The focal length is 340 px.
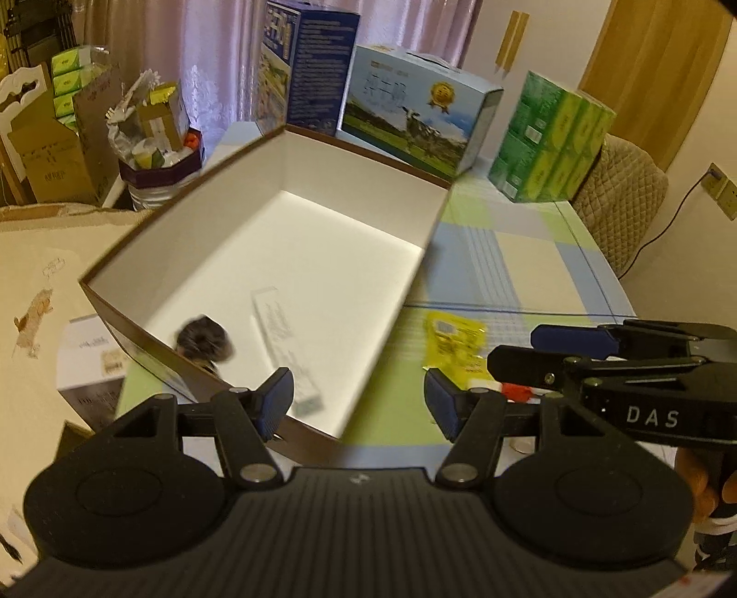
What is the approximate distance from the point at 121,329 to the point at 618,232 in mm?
1206

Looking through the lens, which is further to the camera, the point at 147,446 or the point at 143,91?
the point at 143,91

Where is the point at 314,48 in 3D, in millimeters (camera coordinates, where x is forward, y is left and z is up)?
(391, 63, 342)

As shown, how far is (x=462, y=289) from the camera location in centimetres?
45.9

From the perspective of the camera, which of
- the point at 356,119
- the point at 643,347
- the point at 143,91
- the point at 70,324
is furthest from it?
the point at 143,91

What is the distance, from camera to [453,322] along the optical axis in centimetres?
40.5

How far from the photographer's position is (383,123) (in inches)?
24.68

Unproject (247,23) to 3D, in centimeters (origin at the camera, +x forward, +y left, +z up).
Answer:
(104.5, 46.4, 111.1)

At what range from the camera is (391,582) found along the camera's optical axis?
35mm

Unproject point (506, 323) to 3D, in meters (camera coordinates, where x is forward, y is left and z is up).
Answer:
(0.435, -0.199, -0.044)

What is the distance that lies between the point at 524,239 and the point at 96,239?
102.8cm

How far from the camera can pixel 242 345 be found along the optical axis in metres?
0.35

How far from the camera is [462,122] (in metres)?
0.53

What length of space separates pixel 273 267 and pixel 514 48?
3.371ft

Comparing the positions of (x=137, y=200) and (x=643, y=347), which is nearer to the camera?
(x=643, y=347)

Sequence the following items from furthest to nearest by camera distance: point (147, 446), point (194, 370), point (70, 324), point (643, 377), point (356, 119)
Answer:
point (356, 119) > point (70, 324) > point (194, 370) > point (643, 377) > point (147, 446)

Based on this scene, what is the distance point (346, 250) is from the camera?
462 mm

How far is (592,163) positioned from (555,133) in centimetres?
21.9

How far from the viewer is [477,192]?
63.5 cm

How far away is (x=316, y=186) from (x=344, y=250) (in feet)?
0.37

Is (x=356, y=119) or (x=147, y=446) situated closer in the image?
(x=147, y=446)

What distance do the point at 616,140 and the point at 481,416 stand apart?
95.3cm

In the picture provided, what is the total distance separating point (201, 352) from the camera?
0.29 metres
